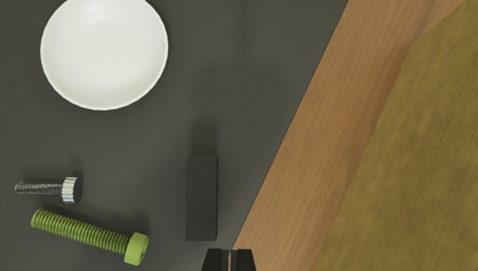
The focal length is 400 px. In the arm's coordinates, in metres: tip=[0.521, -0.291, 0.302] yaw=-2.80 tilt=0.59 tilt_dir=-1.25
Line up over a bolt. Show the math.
Bolt: at (93, 235)
Where the gripper would land: (230, 208)
Gap right in the image ≈ -0.139 m
Gap up in the image ≈ -0.029 m
Image right, in the arm's axes = (cos(yaw), sin(yaw)) = (cos(-2.80), sin(-2.80)) = (-0.942, -0.335)
Image up, in the arm's axes = (-sin(yaw), cos(yaw)) = (0.335, -0.942)
Move = gap right × image right + gap up × image up = -0.139 × (-0.942, -0.335) + (-0.029) × (0.335, -0.942) = (0.121, 0.074) m
New position = tip + move = (0.521, -0.291) + (0.121, 0.074) = (0.642, -0.217) m
Length of the move = √(0.121² + 0.074²) = 0.142 m
Lined up before the move (within 0.02 m)? 0.142 ≥ 0.02, so no
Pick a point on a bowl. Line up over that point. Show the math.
Bowl: at (103, 51)
Where the gripper would land: (230, 208)
Gap right in the image ≈ -0.148 m
Gap up in the image ≈ 0.172 m
Image right, in the arm's axes = (cos(yaw), sin(yaw)) = (cos(-2.80), sin(-2.80)) = (-0.942, -0.335)
Image up, in the arm's axes = (-sin(yaw), cos(yaw)) = (0.335, -0.942)
Move = gap right × image right + gap up × image up = -0.148 × (-0.942, -0.335) + 0.172 × (0.335, -0.942) = (0.197, -0.112) m
New position = tip + move = (0.521, -0.291) + (0.197, -0.112) = (0.718, -0.403) m
Length of the move = √(0.197² + (-0.112)²) = 0.227 m
Lined up before the move (within 0.02 m)? 0.227 ≥ 0.02, so no
